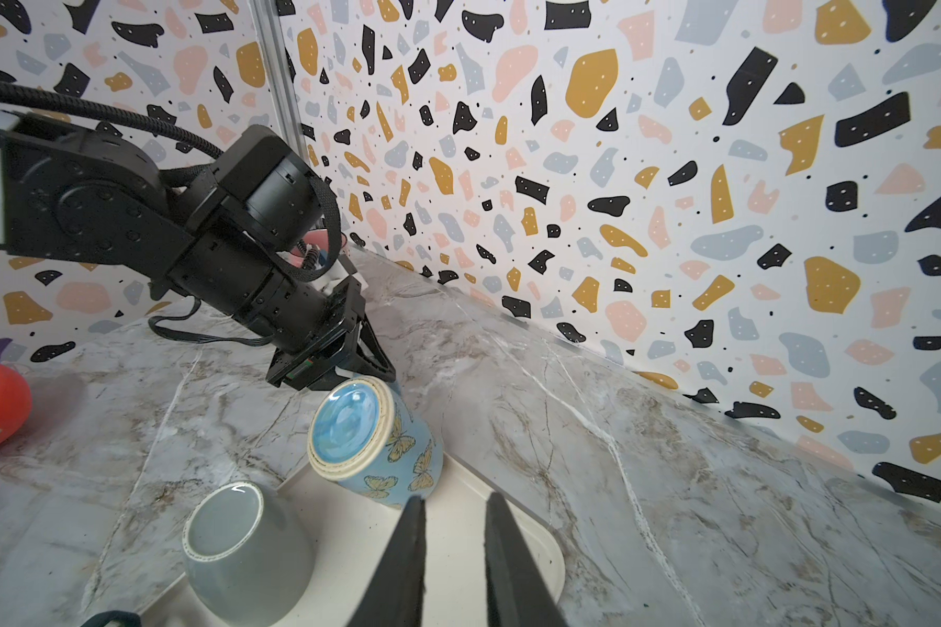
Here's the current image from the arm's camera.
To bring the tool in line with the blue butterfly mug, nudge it left.
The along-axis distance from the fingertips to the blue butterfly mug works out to 13.1 cm.
